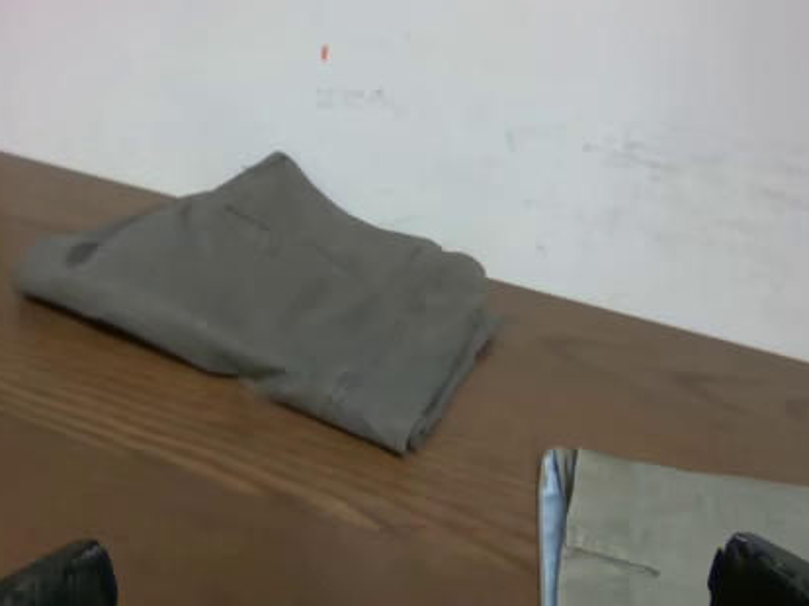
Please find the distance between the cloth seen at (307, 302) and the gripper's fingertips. Estimated at 36.4 centimetres.
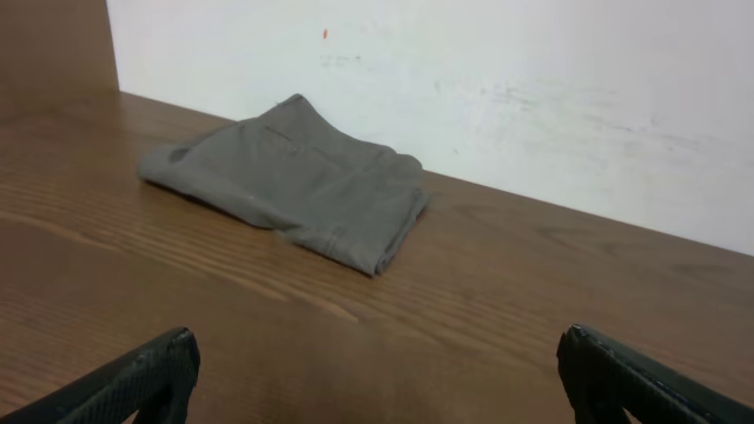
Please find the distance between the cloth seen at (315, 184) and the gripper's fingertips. Estimated at 36.4 centimetres.
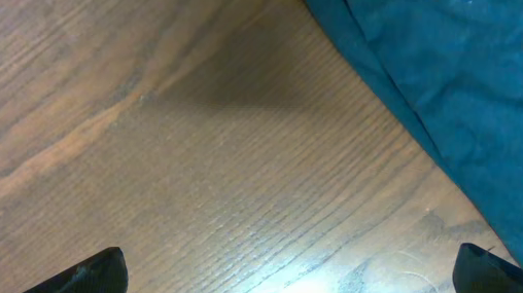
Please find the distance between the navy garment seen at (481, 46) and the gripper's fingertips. Estimated at 21.8 centimetres.
